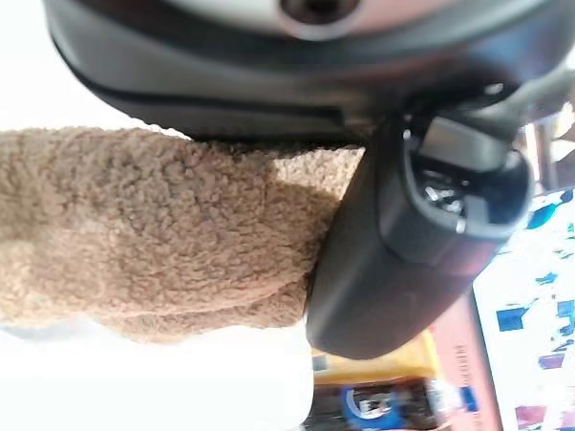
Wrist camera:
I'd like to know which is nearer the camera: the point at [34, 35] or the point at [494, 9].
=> The point at [494, 9]
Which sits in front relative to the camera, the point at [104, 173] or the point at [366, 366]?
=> The point at [104, 173]
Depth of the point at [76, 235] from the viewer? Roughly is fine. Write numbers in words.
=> Nine centimetres
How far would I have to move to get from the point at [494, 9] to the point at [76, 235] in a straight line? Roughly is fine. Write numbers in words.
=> Eleven centimetres
